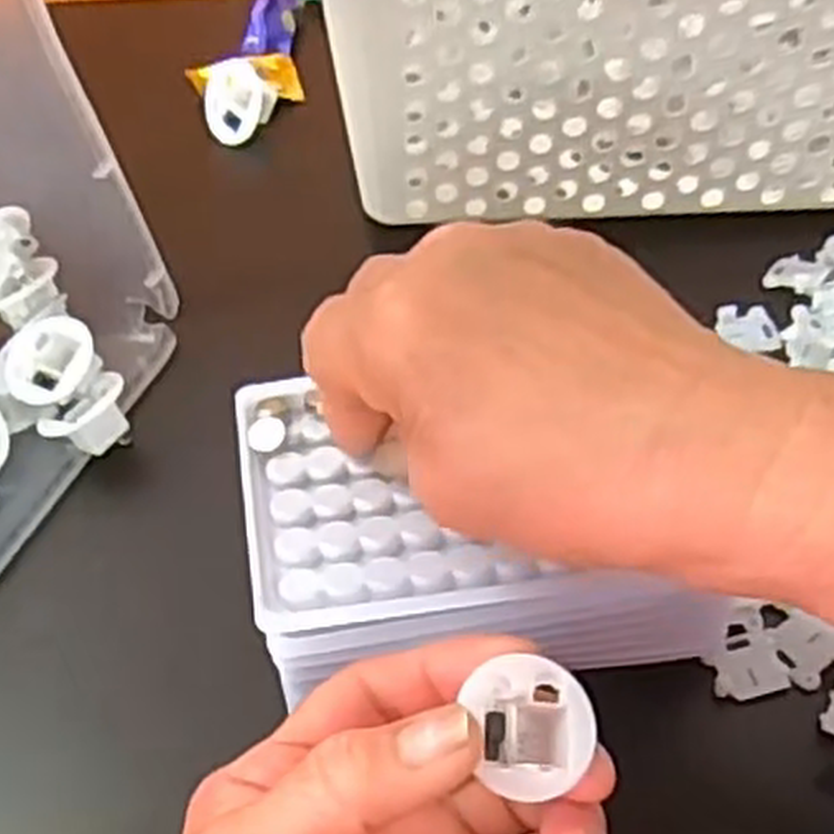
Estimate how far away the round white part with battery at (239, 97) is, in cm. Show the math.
Endpoints: (238, 57), (238, 148)
True span ~ 4.0 cm
Span in the image = 148 - 57 = 91 px
Focal length ~ 1140 px
Distance = focal length * true span / span in the image = 1140 * 4.0 / 91 = 50.1 cm
